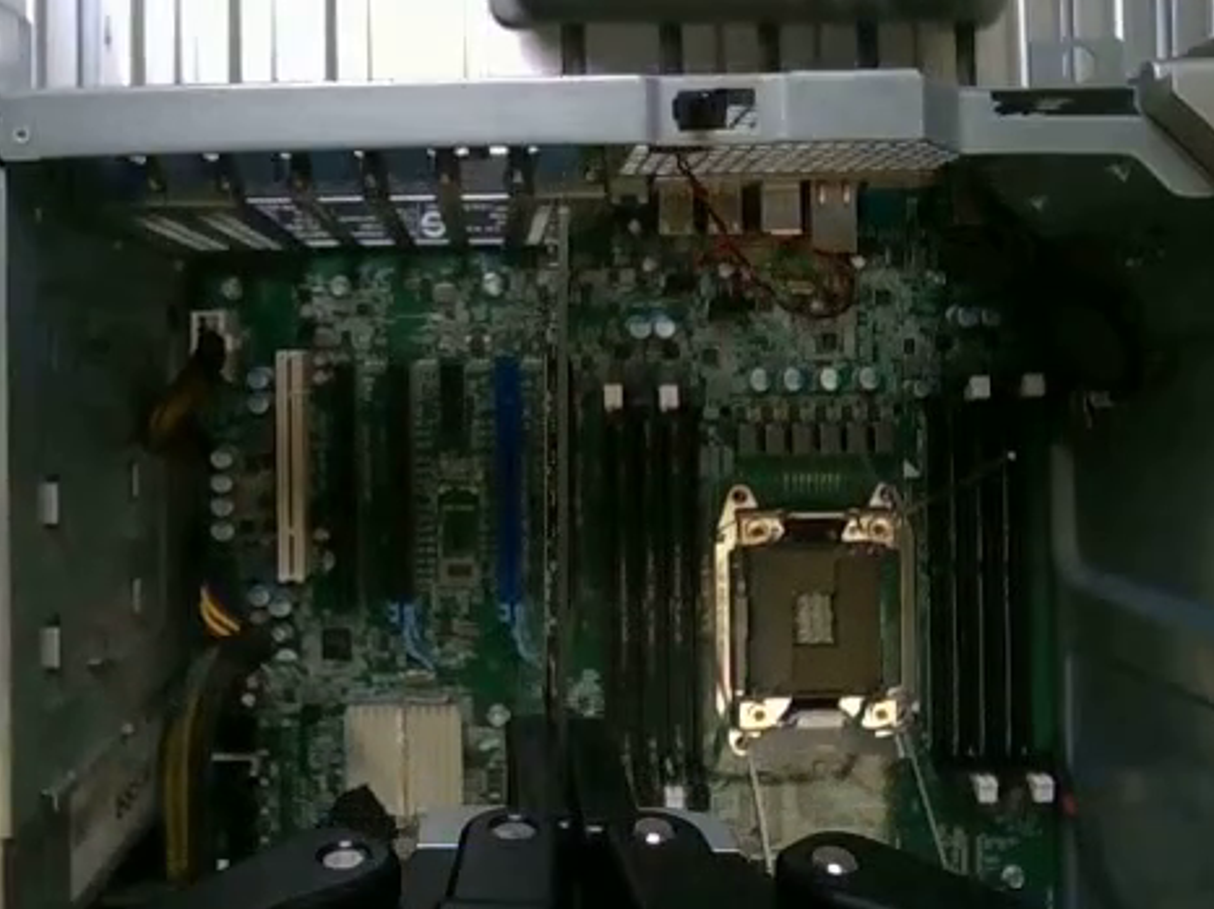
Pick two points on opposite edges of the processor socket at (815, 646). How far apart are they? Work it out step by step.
True span ≈ 8.1 cm
Edges: (811, 511), (818, 727)
Span in pixels = √((818 - 811)² + (727 - 511)²) = 216 px
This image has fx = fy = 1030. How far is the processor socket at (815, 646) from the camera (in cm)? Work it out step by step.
Depth = focal length × true span / span in pixels = 1030 × 8.1 / 216 = 38.6 cm
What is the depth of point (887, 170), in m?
0.361
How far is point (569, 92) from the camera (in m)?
0.245
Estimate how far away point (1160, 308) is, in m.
0.324
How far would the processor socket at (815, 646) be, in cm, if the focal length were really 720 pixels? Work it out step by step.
Depth = focal length × true span / span in pixels = 720 × 8.1 / 216 = 27.0 cm
